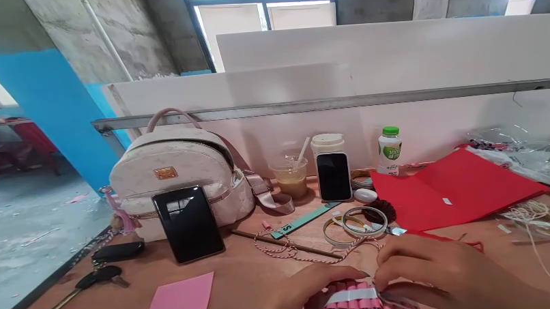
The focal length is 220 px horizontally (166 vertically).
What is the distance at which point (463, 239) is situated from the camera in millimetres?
328

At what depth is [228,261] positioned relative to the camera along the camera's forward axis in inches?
15.87

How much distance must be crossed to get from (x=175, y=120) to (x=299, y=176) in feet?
1.12

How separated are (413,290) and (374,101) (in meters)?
0.47

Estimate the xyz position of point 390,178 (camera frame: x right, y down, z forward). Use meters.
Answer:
(0.306, 0.087, 0.524)

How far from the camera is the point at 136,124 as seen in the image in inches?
23.16

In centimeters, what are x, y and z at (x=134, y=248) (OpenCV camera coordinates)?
(-26.4, 24.1, 49.5)

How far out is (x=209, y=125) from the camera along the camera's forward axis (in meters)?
0.63

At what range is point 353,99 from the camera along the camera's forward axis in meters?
0.50

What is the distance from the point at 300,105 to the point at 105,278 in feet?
1.81

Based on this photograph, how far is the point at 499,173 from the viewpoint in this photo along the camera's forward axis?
0.42 meters

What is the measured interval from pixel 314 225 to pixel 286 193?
129mm

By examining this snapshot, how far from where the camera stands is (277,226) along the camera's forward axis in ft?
1.52

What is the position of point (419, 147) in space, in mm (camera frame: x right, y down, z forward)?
(472, -29, 624)

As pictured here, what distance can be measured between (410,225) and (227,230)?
0.37m

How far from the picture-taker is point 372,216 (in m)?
0.41

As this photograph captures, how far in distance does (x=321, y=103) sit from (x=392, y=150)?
0.797ft

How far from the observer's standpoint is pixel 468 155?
499 millimetres
